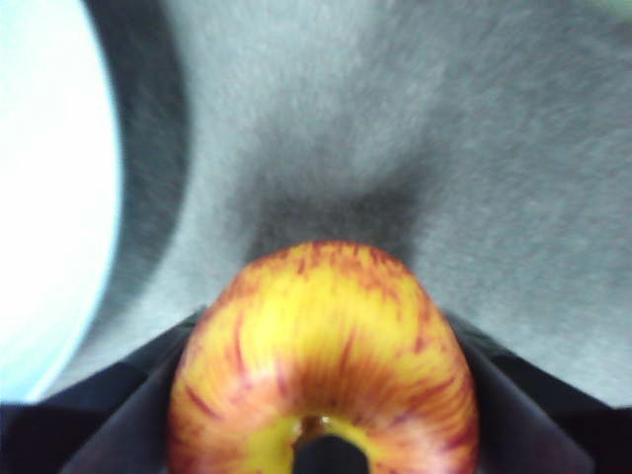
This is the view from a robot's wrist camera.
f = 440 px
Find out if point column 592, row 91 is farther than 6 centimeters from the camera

Yes.

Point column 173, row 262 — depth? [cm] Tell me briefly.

Estimated at 15 centimeters.

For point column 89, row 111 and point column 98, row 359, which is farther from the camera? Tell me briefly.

Point column 98, row 359 is the more distant one.

